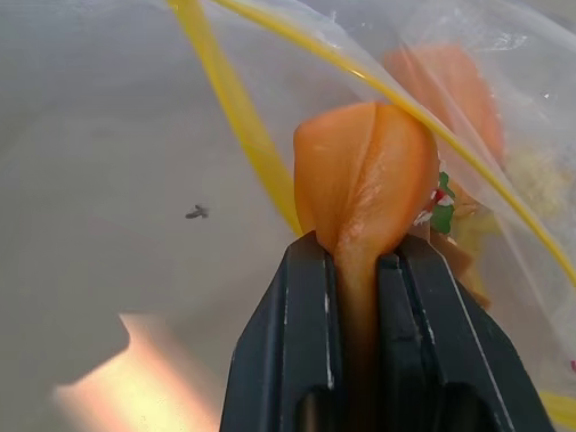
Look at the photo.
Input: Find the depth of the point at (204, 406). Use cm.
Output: I'd say 14.6 cm.
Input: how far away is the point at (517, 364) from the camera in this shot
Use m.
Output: Maybe 0.060 m.
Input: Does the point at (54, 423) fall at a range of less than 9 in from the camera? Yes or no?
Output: Yes
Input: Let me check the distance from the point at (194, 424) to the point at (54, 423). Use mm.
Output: About 45 mm.
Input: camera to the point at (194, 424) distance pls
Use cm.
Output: It's about 14.4 cm away.
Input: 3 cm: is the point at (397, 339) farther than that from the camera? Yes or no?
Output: Yes
